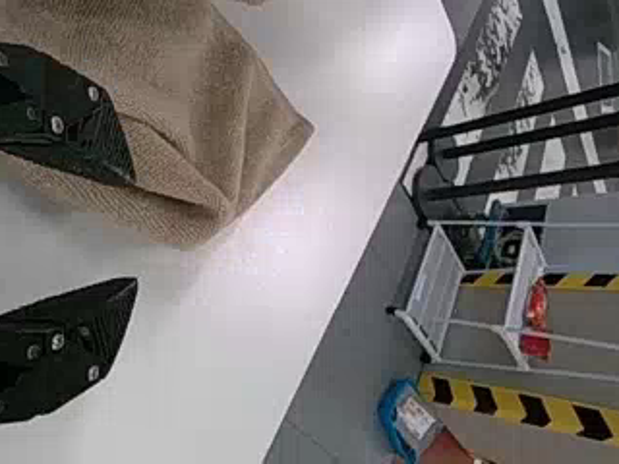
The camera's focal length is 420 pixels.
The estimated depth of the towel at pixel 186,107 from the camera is 0.279 m.
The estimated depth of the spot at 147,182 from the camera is 0.242 m.
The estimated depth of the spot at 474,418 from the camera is 1.994 m.
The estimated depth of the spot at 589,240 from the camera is 2.088 m.
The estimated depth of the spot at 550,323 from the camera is 1.909 m.
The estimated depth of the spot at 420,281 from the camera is 1.973 m.
